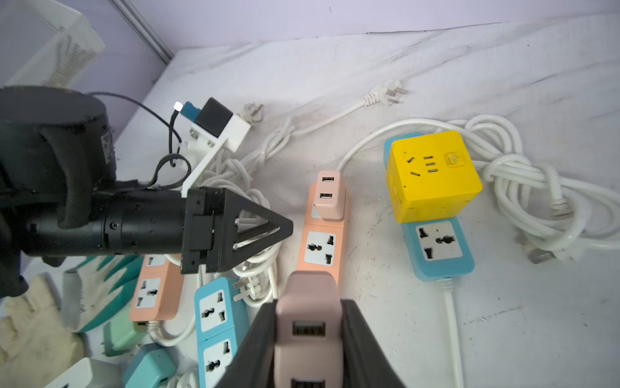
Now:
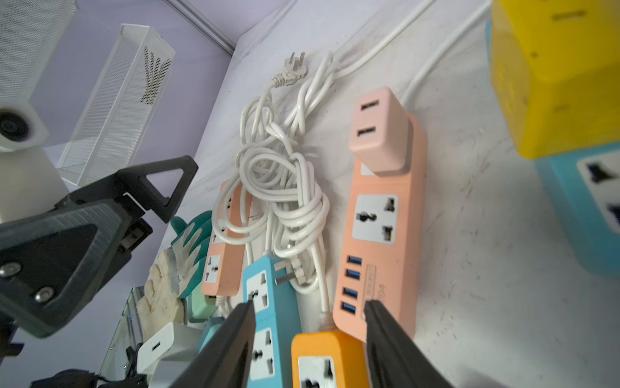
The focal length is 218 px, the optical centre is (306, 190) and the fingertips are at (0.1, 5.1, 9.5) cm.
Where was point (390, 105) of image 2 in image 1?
[340, 182]
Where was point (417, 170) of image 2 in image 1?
[346, 219]
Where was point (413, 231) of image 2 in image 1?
[343, 257]
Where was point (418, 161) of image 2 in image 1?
[347, 213]
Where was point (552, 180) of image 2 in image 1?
[406, 233]
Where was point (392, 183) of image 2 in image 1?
[332, 226]
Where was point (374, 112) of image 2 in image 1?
[330, 184]
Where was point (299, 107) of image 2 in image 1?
[262, 153]
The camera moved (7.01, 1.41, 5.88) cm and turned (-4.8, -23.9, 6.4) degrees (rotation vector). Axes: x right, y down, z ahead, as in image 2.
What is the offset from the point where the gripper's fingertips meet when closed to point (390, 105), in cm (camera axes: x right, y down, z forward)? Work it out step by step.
Match in image 1: (340, 182)
Lens distortion: small
Corrected for the turn = (340, 182) rotated by (4.8, 23.9, -6.4) degrees = (444, 150)
Shift in x = 444 - 390 = 54 px
Pixels from centre = 444 - 306 = 138 px
Depth = (focal length * move right - pixels from centre * move ahead) / shift = (218 * 7.01 - 138 * 5.88) / 54 = (1528.18 - 811.44) / 54 = 716.74 / 54 = 13.3 cm
Right of the camera: about 5.2 cm
Down from the camera: about -4.8 cm
From the fingertips = (right, down, depth) - fingertips = (5.2, -4.8, 13.3) - (0.1, 5.1, 9.5) = (5.1, -9.9, 3.8) cm
Between the fingers? no
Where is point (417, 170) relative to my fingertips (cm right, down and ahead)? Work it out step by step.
Match in image 1: (346, 219)
Lens distortion: small
Corrected for the turn = (346, 219) rotated by (4.8, 23.9, -6.4) degrees = (457, 193)
Shift in x = 457 - 417 = 40 px
Pixels from centre = 457 - 306 = 151 px
Depth = (focal length * move right - pixels from centre * move ahead) / shift = (218 * 7.01 - 151 * 5.88) / 40 = (1528.18 - 887.88) / 40 = 640.3 / 40 = 16.0 cm
Right of the camera: about 8.2 cm
Down from the camera: about -1.3 cm
From the fingertips = (right, down, depth) - fingertips = (8.2, -1.3, 16.0) - (0.1, 5.1, 9.5) = (8.1, -6.4, 6.5) cm
Between the fingers? no
